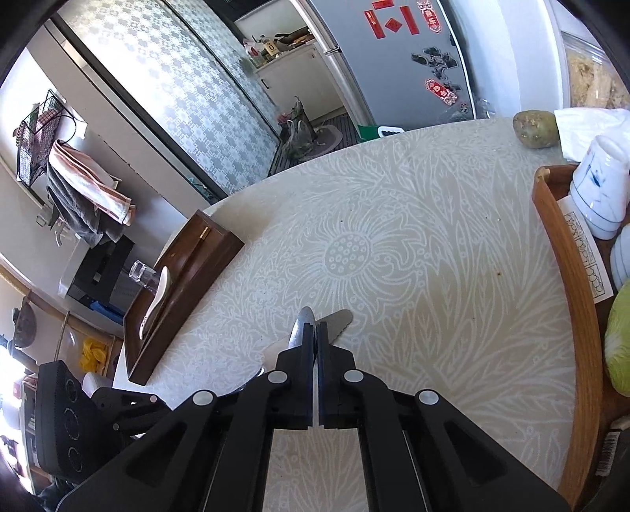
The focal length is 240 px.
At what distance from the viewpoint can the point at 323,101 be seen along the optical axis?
1.71 metres

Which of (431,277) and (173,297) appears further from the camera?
(173,297)

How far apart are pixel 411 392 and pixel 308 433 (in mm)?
79

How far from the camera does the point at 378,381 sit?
76mm

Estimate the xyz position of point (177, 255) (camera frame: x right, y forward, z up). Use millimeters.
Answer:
(-253, 396, 18)

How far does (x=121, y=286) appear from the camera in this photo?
944 millimetres

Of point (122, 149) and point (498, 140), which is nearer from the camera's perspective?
point (498, 140)

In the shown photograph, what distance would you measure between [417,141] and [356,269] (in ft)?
0.64

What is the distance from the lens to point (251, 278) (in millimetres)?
269

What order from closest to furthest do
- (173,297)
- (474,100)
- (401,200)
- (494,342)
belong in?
(494,342) < (401,200) < (173,297) < (474,100)

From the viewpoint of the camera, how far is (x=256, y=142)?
54.50 inches

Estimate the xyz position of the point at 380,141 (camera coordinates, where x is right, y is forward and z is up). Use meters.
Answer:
(0.092, 0.295, 0.171)

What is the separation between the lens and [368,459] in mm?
46

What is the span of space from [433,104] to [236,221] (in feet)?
2.33

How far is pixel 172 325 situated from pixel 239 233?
163 mm

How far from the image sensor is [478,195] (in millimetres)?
178

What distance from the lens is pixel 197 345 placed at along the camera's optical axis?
0.841 feet

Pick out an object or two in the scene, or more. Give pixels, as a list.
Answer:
- potato (536, 128)
- white cup (603, 189)
- lighter wooden tray (567, 276)
